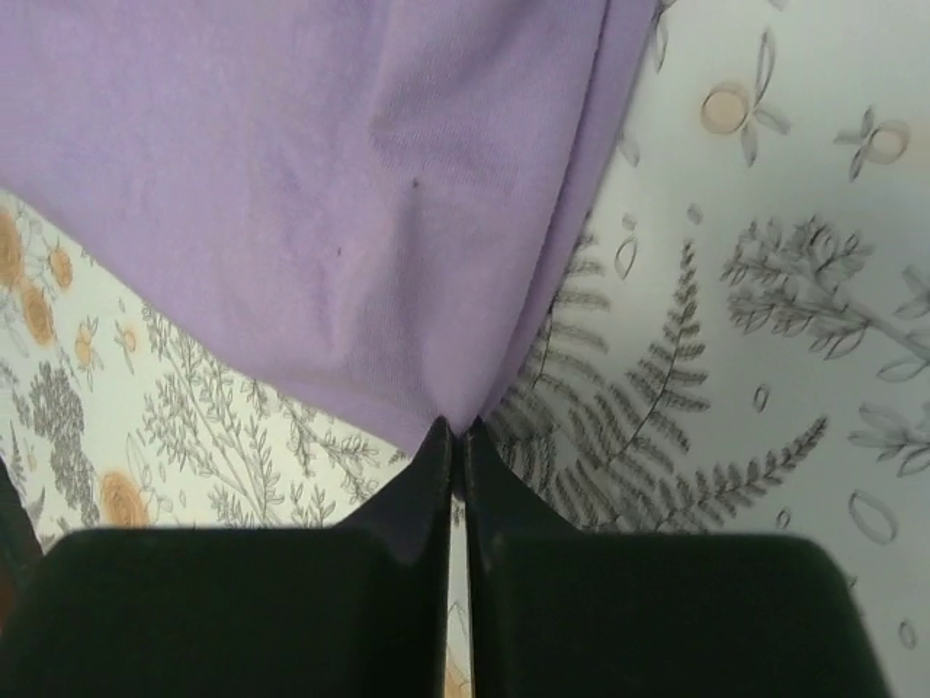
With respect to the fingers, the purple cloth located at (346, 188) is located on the left.
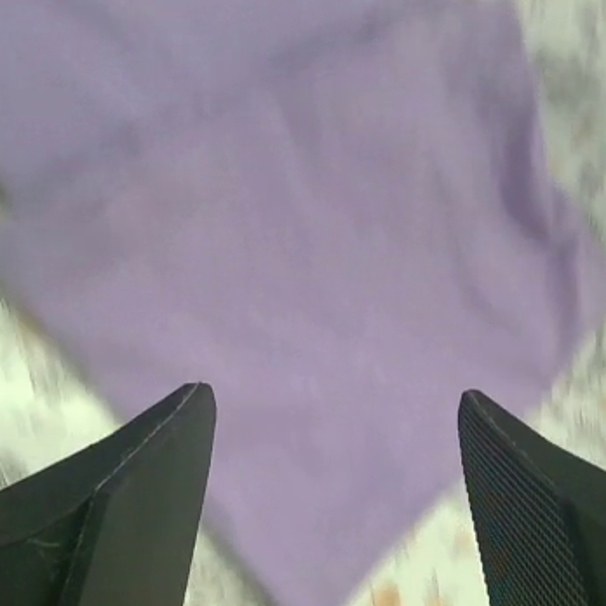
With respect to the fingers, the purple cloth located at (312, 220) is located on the left.
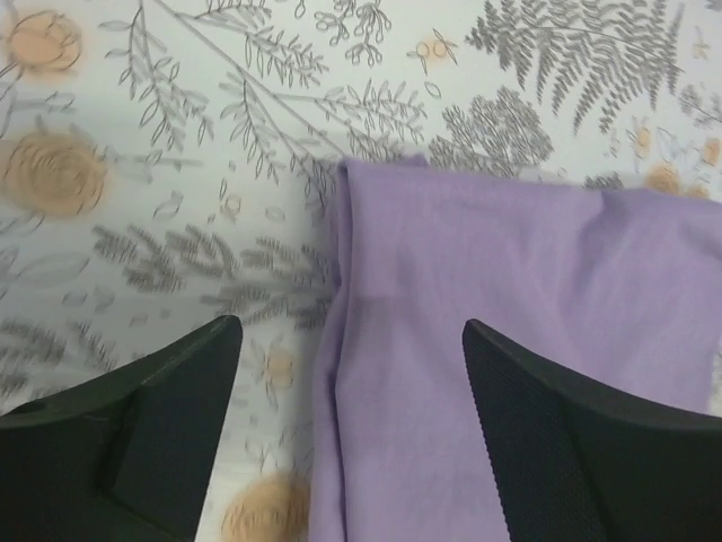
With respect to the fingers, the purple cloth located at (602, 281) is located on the right.
